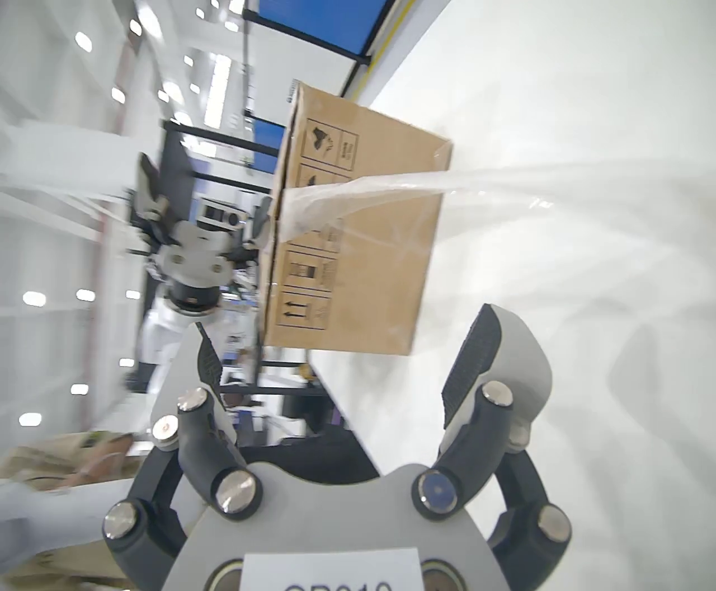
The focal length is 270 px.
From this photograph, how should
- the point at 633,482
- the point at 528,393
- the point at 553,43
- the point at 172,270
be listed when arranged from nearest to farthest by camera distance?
the point at 528,393 < the point at 633,482 < the point at 553,43 < the point at 172,270

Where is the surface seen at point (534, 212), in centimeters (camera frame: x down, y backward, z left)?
(-6.3, -19.4, -13.8)

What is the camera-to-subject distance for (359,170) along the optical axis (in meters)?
0.257

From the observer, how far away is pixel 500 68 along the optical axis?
22.8 centimetres

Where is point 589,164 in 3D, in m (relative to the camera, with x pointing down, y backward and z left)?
(-0.084, -0.158, -0.152)

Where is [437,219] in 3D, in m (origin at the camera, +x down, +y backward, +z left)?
(-0.087, -0.304, -0.101)

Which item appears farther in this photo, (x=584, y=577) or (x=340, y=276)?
(x=340, y=276)

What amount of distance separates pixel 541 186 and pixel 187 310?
0.383 metres

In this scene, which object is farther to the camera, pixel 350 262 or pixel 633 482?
pixel 350 262

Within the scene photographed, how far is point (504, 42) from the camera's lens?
22.2 cm

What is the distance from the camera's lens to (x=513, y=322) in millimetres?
90

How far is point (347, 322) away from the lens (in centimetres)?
29.7

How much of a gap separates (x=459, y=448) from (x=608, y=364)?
13.8cm

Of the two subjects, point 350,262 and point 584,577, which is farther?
point 350,262

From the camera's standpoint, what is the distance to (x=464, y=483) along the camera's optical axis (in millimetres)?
63

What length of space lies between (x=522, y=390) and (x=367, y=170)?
23.8 cm

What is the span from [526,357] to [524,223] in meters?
0.159

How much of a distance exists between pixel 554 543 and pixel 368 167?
0.274 meters

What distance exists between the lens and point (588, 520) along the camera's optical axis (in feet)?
0.453

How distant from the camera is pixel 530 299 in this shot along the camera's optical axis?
0.631 feet

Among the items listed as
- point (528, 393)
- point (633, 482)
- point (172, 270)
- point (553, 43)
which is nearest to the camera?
point (528, 393)

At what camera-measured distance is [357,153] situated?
9.92 inches

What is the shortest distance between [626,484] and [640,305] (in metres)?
0.092
